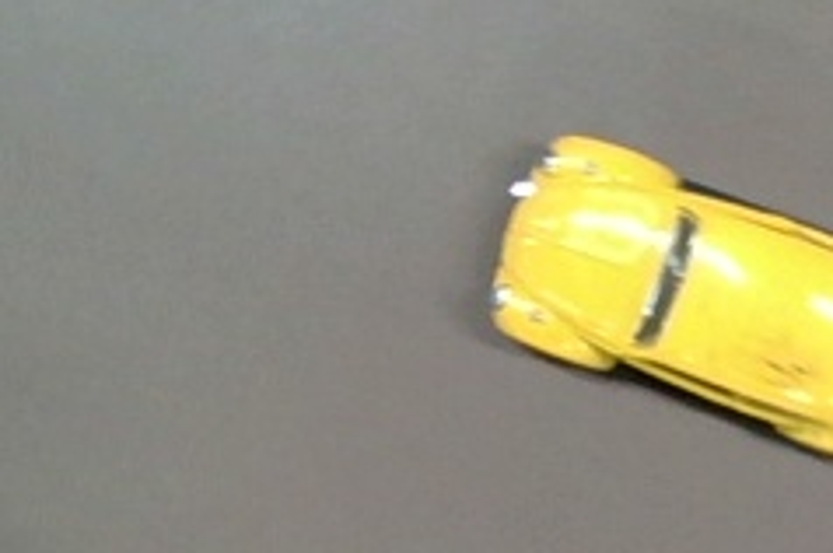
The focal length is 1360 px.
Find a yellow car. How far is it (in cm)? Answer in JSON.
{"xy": [831, 337], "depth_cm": 27.8}
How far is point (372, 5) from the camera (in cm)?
30.9
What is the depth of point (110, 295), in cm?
31.8
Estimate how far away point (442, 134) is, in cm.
31.2
